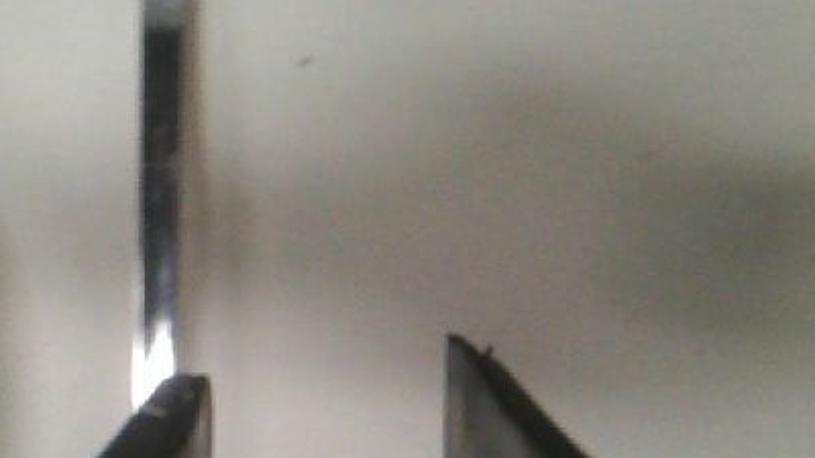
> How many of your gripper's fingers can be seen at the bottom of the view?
Two gripper fingers can be seen.
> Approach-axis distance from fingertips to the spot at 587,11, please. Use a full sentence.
The fingertips would draw even with the spot at 587,11 after a forward move of 8 cm.
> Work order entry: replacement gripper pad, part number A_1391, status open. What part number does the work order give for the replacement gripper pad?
The work order gives the part number as A_1391.
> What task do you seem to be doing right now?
I can't tell for certain, but my open gripper is facing a pale surface near a long, shiny strip, so I may be reaching for something there.
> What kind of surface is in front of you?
It is a plain, pale, off-white or greyish surface with a few small marks on it.
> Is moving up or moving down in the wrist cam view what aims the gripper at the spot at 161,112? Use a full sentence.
In the camera picture, the jaws need to travel toward the spot at 161,112 by going up.
